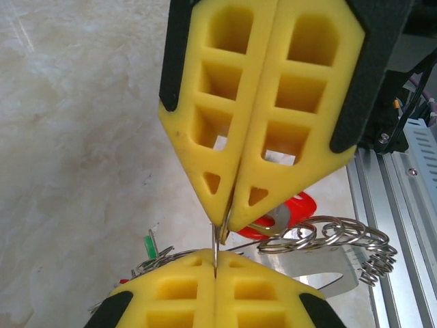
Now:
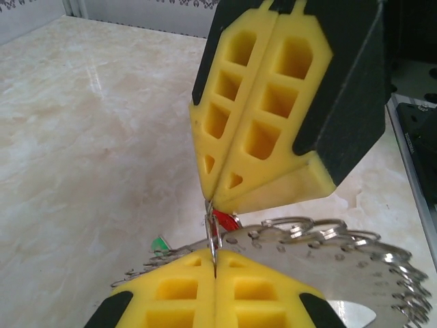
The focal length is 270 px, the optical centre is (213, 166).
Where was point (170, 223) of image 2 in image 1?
[111, 185]
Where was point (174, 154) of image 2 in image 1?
[112, 114]
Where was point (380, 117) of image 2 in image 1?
moved
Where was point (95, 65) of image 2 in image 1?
[13, 16]
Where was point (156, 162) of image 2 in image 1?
[93, 124]
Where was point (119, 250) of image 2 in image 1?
[60, 216]
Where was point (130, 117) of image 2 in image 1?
[61, 78]
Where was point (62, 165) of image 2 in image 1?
out of view
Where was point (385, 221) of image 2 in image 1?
hidden
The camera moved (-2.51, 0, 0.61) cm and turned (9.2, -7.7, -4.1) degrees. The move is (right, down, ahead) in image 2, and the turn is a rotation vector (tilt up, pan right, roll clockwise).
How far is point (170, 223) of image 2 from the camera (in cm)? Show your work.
Same point in image 1: (111, 185)
Lens distortion: small
Without the rotation = (111, 185) rotated by (-9.2, 7.7, 4.1) degrees = (146, 222)
Disparity in x = 146 − 170 = -24 px
Pixels from centre = 146 − 213 = -67 px
Depth = (focal length × move right − pixels from centre × move ahead) ÷ disparity = (270 × (-2.51) − (-67) × 0.61) ÷ (-24) = (-677.7 − (-40.87)) ÷ (-24) = -636.83 ÷ (-24) = 26.5 cm
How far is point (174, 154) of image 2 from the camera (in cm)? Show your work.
Same point in image 1: (112, 114)
Lens distortion: small
Without the rotation = (112, 114) rotated by (-9.2, 7.7, 4.1) degrees = (155, 154)
Disparity in x = 155 − 174 = -19 px
Pixels from centre = 155 − 213 = -58 px
Depth = (focal length × move right − pixels from centre × move ahead) ÷ disparity = (270 × (-2.51) − (-58) × 0.61) ÷ (-19) = (-677.7 − (-35.38)) ÷ (-19) = -642.32 ÷ (-19) = 33.8 cm
